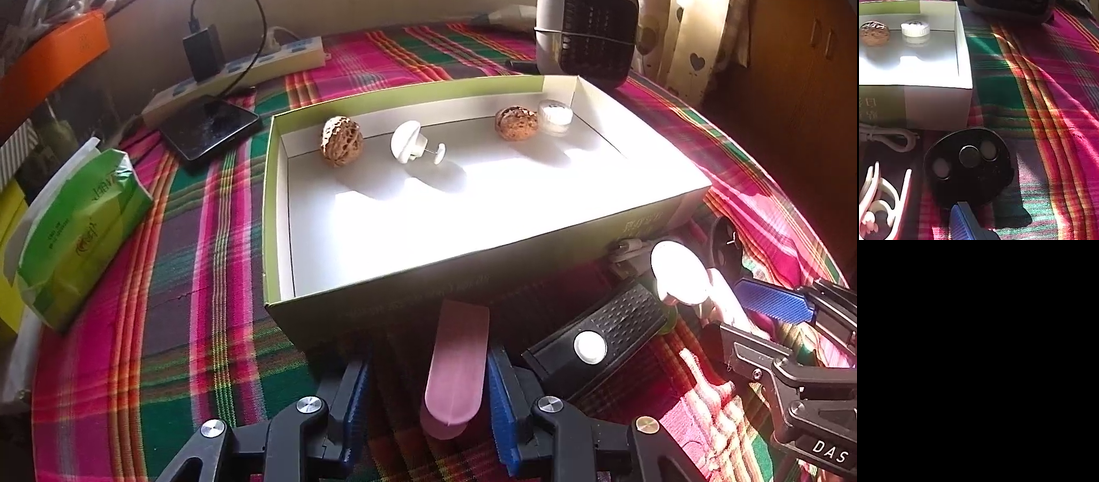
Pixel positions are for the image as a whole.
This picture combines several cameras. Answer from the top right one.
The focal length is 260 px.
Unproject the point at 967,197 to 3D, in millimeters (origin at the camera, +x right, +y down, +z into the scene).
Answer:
(-5, 38, 123)

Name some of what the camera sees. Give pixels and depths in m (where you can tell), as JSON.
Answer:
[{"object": "white cable", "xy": [886, 135]}, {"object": "open green-and-white box", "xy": [936, 106], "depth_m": 0.146}]

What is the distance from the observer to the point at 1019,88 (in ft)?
0.69

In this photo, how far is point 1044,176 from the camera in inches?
6.03

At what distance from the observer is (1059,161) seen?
6.44 inches

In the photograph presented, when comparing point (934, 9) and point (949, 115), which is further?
point (934, 9)

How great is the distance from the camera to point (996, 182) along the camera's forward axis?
12.6 cm

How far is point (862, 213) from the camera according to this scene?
0.10 metres

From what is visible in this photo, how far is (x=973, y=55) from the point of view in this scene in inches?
9.35

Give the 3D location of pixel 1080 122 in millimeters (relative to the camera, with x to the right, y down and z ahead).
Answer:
(83, 0, 196)

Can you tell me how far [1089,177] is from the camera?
159 millimetres

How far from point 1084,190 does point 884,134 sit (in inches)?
5.20

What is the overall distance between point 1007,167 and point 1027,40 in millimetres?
191

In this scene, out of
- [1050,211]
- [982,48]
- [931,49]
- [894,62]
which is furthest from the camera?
[982,48]

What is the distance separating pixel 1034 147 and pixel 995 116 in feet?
0.12

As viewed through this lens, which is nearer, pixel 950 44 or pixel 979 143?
pixel 979 143

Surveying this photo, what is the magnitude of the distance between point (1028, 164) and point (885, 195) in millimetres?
88

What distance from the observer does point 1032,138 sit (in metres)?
0.17
